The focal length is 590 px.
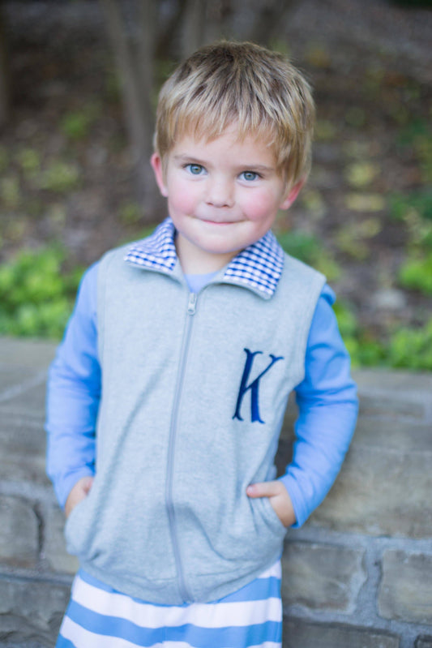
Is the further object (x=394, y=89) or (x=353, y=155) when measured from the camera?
(x=394, y=89)

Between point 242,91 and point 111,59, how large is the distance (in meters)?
6.71

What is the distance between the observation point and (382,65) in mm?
7023

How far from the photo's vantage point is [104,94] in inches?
254

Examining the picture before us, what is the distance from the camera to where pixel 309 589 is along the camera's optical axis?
1.50 meters

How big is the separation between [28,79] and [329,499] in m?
6.82

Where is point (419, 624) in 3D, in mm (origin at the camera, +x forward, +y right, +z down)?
(1479, 513, 757)

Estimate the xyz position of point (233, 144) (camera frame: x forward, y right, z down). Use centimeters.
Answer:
(119, 3, -36)

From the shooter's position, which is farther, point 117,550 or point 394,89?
point 394,89

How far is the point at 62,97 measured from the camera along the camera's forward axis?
21.2ft

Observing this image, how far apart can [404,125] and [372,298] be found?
9.45 ft

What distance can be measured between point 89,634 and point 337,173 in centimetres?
443

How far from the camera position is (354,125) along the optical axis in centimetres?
573

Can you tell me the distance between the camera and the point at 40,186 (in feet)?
16.9

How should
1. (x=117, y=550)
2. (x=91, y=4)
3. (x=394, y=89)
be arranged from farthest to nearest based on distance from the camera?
(x=91, y=4) → (x=394, y=89) → (x=117, y=550)

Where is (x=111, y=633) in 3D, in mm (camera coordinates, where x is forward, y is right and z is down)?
(1289, -230, 681)

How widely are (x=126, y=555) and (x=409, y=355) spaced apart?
1861 mm

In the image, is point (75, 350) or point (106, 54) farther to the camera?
point (106, 54)

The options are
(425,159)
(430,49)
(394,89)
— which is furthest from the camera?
(430,49)

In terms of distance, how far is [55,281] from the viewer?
135 inches

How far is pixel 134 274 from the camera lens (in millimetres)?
1355

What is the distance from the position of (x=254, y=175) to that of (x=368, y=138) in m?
4.73

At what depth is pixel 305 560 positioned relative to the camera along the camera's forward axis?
1.50 meters
